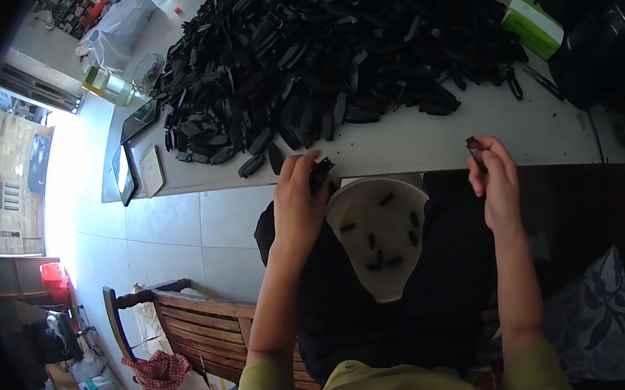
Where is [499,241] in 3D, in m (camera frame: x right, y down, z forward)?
(0.230, 0.060, 0.229)

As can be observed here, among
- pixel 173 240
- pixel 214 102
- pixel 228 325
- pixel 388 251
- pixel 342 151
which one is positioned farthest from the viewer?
pixel 173 240

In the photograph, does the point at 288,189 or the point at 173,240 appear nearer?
the point at 288,189

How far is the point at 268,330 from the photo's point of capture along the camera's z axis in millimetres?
287

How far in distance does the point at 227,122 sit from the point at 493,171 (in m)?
0.402

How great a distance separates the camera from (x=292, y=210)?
0.277m

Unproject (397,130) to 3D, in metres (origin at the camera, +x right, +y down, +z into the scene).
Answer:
(0.121, -0.095, 0.326)

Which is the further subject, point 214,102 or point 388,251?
point 388,251

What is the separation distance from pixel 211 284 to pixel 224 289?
85 millimetres

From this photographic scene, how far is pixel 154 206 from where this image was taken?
1.200m

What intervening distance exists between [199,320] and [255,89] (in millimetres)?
739

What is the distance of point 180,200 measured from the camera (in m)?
1.154

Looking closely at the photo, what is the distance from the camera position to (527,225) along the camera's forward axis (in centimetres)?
58.4

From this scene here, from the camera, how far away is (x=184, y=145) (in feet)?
1.365

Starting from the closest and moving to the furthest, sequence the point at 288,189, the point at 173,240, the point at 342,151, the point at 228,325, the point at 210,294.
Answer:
the point at 288,189, the point at 342,151, the point at 228,325, the point at 210,294, the point at 173,240

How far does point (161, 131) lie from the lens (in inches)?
17.66

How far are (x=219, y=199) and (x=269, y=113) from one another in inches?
30.20

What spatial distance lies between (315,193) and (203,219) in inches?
36.95

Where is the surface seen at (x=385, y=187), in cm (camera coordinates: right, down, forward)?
(25.2, -2.7, 81.0)

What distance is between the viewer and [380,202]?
801 millimetres

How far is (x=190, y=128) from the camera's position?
1.332 feet

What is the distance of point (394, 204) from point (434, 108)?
526 millimetres

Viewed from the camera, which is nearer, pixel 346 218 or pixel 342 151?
pixel 342 151
